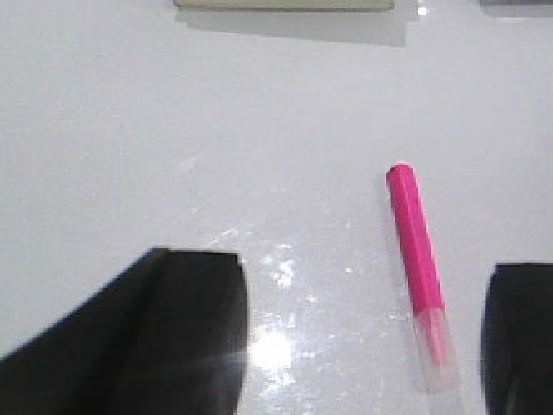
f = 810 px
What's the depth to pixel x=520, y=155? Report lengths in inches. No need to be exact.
Somewhere near 18 inches.
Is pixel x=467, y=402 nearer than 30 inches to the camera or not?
yes
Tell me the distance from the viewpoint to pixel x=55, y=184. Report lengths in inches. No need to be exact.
About 19 inches from the camera.
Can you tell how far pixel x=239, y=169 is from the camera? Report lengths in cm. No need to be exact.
Looks like 47 centimetres.
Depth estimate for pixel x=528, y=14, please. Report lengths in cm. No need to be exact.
Looks like 55 centimetres.
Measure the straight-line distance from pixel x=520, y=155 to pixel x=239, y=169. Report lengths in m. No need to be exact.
About 0.16 metres, straight-line.
